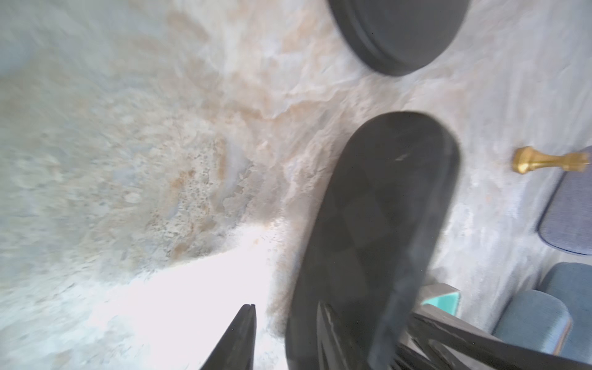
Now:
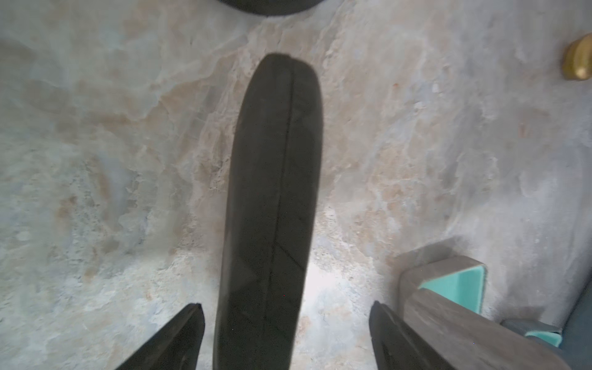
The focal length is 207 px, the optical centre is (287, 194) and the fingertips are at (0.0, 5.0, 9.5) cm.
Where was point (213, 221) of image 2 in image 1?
[296, 220]
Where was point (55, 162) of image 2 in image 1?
[189, 134]
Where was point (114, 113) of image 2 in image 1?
[252, 107]
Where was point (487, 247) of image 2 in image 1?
[456, 279]
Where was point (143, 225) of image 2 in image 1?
[242, 211]
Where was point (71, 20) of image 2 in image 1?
[246, 21]
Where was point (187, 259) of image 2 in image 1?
[266, 250]
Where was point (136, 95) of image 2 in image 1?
[273, 98]
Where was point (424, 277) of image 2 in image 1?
[425, 296]
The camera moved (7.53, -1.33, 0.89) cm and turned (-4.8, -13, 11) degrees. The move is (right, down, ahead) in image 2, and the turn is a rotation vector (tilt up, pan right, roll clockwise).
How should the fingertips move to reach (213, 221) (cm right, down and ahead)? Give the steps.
In image 1: (296, 220)
Lens distortion: small
With the camera's turn undone = (296, 220) rotated by (4.8, 13, -11) degrees = (347, 196)
Shift in x = 347 - 213 = 134 px
Pixels from centre = 347 - 287 = 60 px
Depth = (focal length * move right - pixels from centre * move ahead) / shift = (207 * 7.53 - 60 * 0.89) / 134 = (1558.71 - 53.4) / 134 = 1505.31 / 134 = 11.2 cm
Right of the camera = (x - centre x) * depth / focal length = (213 - 287) * 11.2 / 207 = -4.0 cm
Down from the camera = (y - centre y) * depth / focal length = (221 - 194) * 11.2 / 207 = 1.5 cm
Offset = (right, down, depth) - fingertips = (-4.0, 1.5, 11.2) - (0.0, 5.0, 9.5) = (-4.0, -3.5, 1.7) cm
Between the fingers? no
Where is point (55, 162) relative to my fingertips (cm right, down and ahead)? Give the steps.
In image 1: (189, 134)
Lens distortion: small
With the camera's turn undone = (189, 134) rotated by (4.8, 13, -11) degrees = (230, 135)
Shift in x = 230 - 55 = 175 px
Pixels from centre = 230 - 287 = -57 px
Depth = (focal length * move right - pixels from centre * move ahead) / shift = (207 * 7.53 - (-57) * 0.89) / 175 = (1558.71 - (-50.73)) / 175 = 1609.44 / 175 = 9.2 cm
Right of the camera = (x - centre x) * depth / focal length = (55 - 287) * 9.2 / 207 = -10.3 cm
Down from the camera = (y - centre y) * depth / focal length = (162 - 194) * 9.2 / 207 = -1.4 cm
Offset = (right, down, depth) - fingertips = (-10.3, -1.4, 9.2) - (0.0, 5.0, 9.5) = (-10.3, -6.4, -0.3) cm
Between the fingers? no
